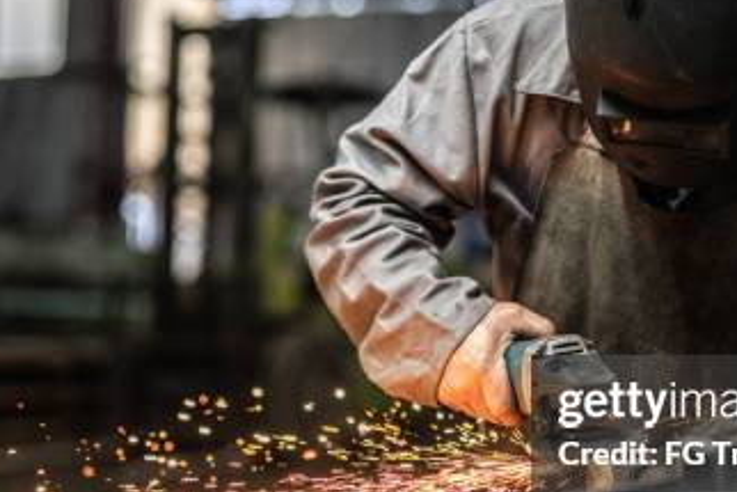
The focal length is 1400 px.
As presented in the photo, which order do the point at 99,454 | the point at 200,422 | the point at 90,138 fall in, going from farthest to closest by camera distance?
the point at 90,138 > the point at 200,422 > the point at 99,454

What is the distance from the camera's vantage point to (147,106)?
1024 centimetres

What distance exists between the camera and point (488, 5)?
1584 millimetres

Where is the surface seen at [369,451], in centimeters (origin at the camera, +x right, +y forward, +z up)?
(0, 206, -30)

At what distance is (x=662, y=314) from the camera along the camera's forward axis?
142 centimetres

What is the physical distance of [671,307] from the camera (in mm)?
1415

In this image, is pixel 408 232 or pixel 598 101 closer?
pixel 598 101

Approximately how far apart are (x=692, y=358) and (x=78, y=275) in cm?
690

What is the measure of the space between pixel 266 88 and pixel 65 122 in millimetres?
4019

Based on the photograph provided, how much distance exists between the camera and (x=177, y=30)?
6601 mm

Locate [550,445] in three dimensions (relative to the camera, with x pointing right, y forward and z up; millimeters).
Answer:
(162, 1241, -177)

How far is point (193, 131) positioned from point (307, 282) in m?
1.67

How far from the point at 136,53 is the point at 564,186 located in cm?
899

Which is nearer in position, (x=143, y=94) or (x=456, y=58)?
(x=456, y=58)

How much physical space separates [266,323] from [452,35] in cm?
530

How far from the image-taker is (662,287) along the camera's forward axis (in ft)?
4.64

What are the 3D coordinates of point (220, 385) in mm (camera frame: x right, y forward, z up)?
(-673, 6413, -637)

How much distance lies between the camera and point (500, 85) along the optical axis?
4.97ft

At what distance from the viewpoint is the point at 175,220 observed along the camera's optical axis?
6685 millimetres

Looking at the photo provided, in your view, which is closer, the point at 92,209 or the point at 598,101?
the point at 598,101

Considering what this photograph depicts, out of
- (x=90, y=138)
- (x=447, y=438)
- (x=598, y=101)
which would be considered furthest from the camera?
(x=90, y=138)

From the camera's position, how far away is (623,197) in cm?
140

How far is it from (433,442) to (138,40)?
28.6 ft
